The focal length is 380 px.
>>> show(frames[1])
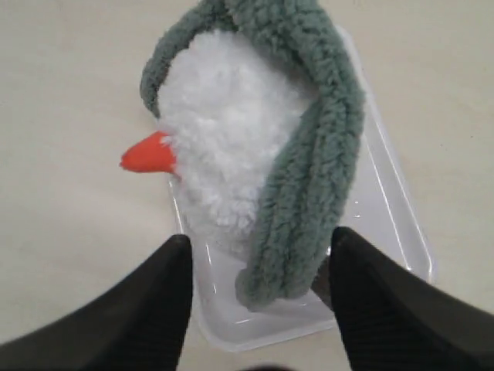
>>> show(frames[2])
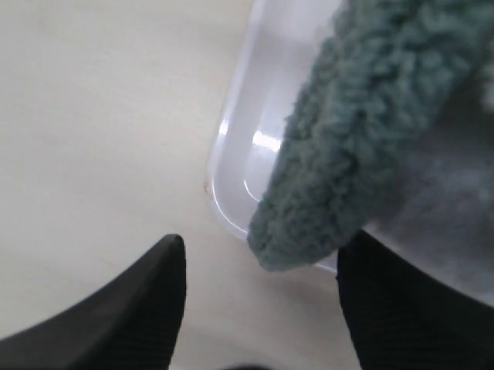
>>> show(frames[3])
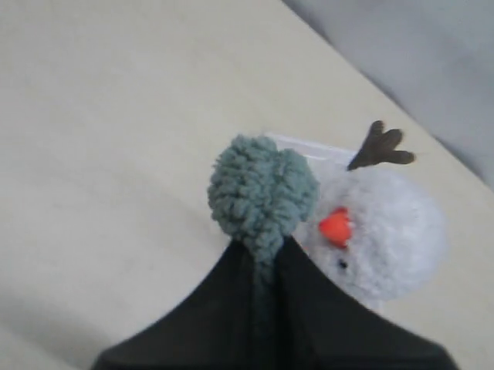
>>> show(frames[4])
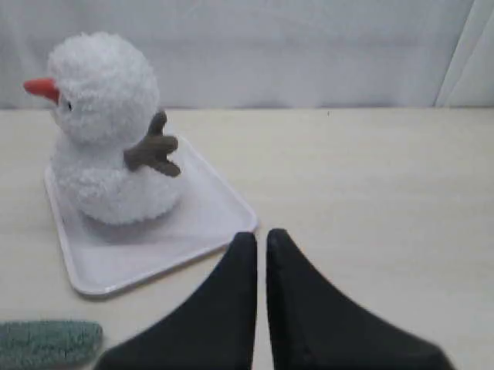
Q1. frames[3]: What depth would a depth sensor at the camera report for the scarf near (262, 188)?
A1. about 11.0cm

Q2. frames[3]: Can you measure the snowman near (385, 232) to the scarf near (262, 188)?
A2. about 19.8cm

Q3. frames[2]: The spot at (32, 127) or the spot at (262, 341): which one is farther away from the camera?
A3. the spot at (32, 127)

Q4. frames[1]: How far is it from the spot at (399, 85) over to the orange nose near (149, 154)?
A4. about 27.3cm

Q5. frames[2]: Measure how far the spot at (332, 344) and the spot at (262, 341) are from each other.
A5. about 3.4cm

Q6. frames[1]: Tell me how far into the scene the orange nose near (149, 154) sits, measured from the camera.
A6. about 17.8cm

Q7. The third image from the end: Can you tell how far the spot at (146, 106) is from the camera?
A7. about 21.4cm

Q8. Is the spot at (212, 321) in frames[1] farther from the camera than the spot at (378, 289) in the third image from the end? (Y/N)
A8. Y

